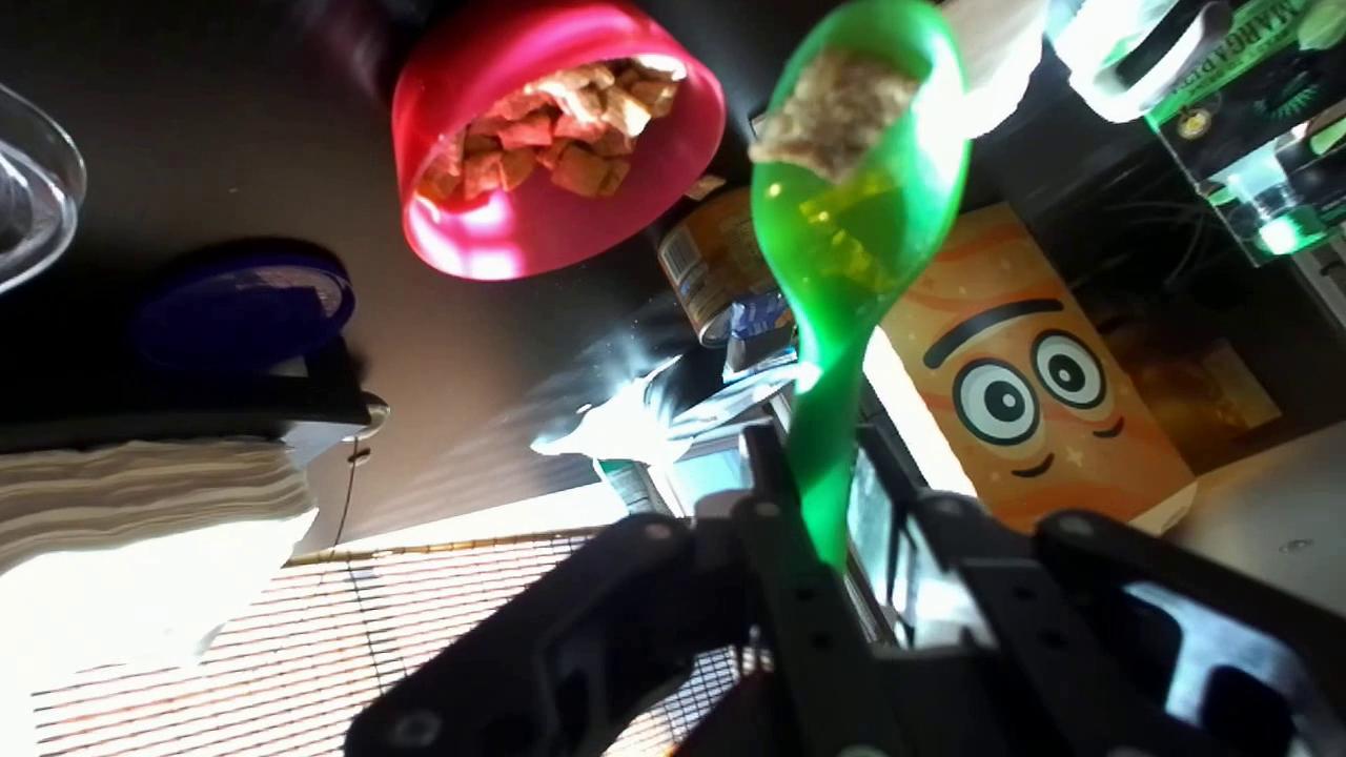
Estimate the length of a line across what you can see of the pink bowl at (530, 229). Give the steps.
Physical size ≈ 12.1 cm
Opposite edges: (393, 139), (719, 139)
Size in pixels = 719 - 393 = 326 px
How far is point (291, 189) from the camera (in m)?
0.282
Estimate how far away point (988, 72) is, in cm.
43.8
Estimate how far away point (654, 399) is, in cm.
71.5
